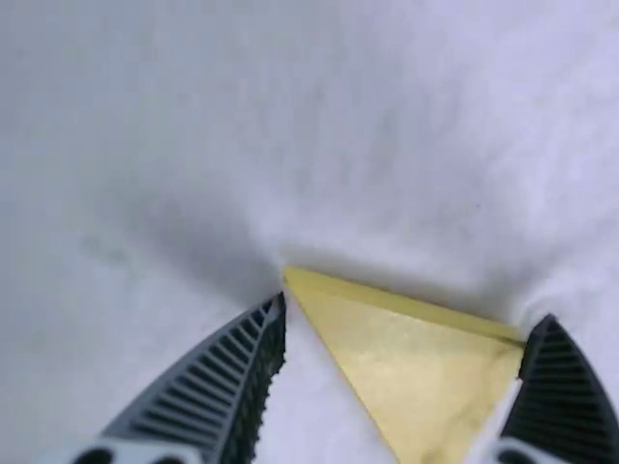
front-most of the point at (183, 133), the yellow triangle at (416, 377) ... The point at (183, 133)
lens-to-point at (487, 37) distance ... 0.090 m
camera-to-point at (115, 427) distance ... 0.080 m
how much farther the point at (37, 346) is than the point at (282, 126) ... 0.025 m
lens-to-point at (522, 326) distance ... 0.119 m
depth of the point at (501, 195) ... 0.104 m
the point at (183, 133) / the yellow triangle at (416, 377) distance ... 0.087 m
